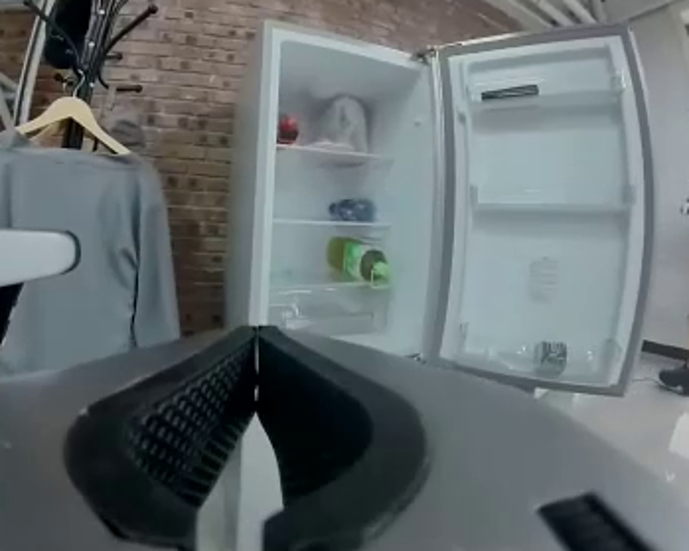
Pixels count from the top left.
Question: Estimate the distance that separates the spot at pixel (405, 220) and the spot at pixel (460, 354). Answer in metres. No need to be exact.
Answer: about 0.37 m

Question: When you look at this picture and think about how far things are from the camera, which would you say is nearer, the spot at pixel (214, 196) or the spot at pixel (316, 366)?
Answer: the spot at pixel (316, 366)

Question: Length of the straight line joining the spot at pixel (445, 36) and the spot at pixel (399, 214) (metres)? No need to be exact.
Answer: about 1.31 m

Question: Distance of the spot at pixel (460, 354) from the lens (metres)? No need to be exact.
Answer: about 0.76 m

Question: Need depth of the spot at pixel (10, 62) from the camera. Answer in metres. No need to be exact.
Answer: about 0.47 m

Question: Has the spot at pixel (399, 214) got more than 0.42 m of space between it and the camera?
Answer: yep

